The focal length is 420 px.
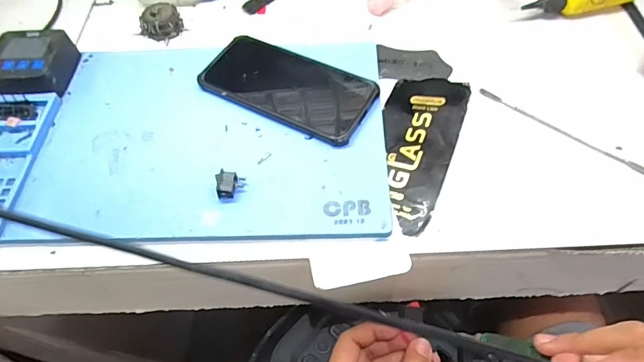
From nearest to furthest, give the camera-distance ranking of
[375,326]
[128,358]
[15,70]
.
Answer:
1. [375,326]
2. [15,70]
3. [128,358]

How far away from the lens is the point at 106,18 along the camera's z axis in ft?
1.66

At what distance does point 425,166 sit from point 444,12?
21.7 cm

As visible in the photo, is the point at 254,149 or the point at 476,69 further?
the point at 476,69

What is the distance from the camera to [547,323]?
501 mm

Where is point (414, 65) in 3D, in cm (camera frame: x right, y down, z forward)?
(9.4, -11.7, 43.1)

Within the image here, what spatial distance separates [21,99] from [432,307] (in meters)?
0.47

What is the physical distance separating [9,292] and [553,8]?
0.61 metres

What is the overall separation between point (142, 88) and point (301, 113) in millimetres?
167

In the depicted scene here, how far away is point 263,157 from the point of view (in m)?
0.37

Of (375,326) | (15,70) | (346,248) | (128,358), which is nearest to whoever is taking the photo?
(346,248)

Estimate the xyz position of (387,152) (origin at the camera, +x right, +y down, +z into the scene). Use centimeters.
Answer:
(5.6, -2.4, 36.5)

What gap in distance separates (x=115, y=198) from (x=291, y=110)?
0.17 meters

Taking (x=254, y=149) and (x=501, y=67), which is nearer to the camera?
(x=254, y=149)

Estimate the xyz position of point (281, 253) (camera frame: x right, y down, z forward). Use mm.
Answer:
(-31, 55, 323)

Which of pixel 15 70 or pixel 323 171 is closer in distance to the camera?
pixel 323 171

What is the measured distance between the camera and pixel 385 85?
0.41 meters

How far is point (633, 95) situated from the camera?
1.305 feet

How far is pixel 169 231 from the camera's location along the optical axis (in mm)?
335

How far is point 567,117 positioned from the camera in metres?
0.38

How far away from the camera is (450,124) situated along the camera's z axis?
372mm

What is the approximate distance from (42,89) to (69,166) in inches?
3.71

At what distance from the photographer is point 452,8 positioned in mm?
477
